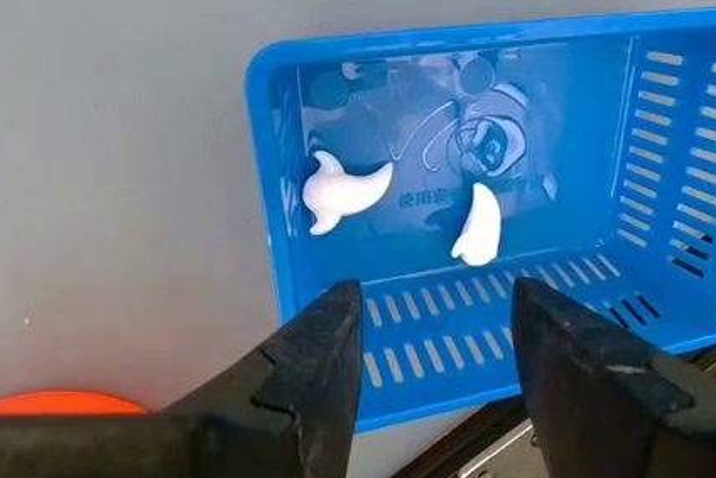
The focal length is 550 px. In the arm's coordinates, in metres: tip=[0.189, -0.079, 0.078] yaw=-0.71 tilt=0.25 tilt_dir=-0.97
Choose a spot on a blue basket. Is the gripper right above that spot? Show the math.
Blue basket: at (615, 117)
Spot straight below the gripper: (353, 173)
Gap right in the image ≈ 0.102 m
Gap up in the image ≈ 0.013 m
Image right, in the arm's axes = (cos(yaw), sin(yaw)) = (cos(-0.71), sin(-0.71)) = (0.758, -0.652)
Image up, in the arm's axes = (-sin(yaw), cos(yaw)) = (0.652, 0.758)
Move = gap right * image right + gap up * image up = 0.102 * (0.758, -0.652) + 0.013 * (0.652, 0.758) = (0.086, -0.057) m
Target = tip + move = (0.189, -0.079) + (0.086, -0.057) = (0.275, -0.136) m
Length of the move = sqrt(0.086^2 + (-0.057)^2) = 0.103 m
Lined up (within 0.02 m)? 0.103 >= 0.02, so no
